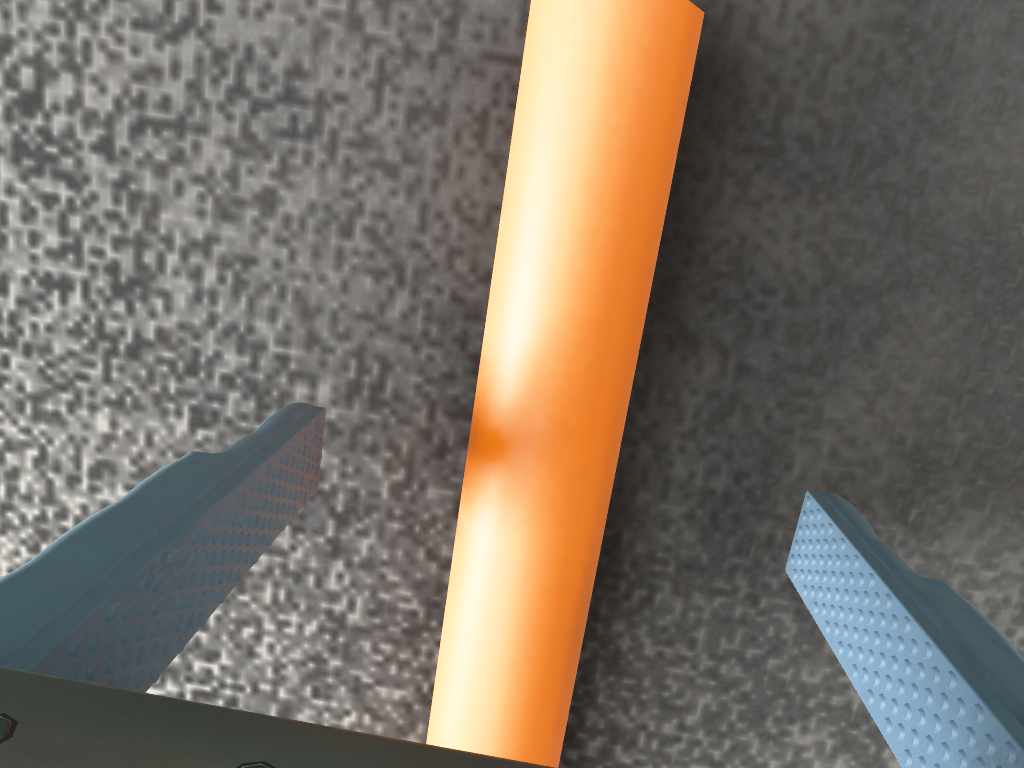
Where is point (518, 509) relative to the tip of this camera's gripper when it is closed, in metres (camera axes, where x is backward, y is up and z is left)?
(0.020, -0.002, 0.011)

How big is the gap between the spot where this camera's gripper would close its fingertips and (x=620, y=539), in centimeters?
3.5

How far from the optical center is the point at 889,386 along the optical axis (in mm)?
212

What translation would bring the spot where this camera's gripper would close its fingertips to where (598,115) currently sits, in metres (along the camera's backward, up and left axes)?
(0.043, 0.086, -0.006)

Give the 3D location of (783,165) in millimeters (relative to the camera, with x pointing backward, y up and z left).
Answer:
(-200, 57, -71)

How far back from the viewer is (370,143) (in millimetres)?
206

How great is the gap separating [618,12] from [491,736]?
0.178m

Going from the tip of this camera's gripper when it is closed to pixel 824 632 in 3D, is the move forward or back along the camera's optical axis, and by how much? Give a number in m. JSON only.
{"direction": "back", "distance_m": 0.032}

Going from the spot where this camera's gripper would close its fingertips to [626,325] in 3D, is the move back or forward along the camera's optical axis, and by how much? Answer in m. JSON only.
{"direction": "back", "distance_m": 0.027}

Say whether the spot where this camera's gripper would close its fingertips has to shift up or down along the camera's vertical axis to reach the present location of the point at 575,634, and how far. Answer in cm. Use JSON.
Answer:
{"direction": "down", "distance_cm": 3.8}

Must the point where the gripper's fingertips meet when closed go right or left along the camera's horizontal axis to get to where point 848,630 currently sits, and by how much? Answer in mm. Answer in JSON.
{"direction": "right", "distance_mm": 60}

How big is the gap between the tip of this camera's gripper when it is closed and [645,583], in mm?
50

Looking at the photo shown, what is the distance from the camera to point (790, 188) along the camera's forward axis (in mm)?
201

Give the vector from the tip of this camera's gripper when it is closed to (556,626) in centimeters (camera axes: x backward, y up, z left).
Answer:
(1.0, -3.4, 0.1)

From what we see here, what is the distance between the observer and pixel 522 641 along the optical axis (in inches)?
7.66

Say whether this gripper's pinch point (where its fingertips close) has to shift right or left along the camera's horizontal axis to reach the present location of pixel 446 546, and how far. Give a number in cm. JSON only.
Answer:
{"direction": "left", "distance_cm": 3.2}

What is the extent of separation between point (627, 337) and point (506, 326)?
1.14 inches

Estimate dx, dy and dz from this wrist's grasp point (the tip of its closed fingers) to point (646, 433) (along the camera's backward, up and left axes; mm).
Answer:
(-14, 14, -27)

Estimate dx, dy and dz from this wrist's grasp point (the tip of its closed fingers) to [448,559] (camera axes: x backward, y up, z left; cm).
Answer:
(-2.8, -2.5, 3.2)

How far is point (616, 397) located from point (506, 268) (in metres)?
0.041
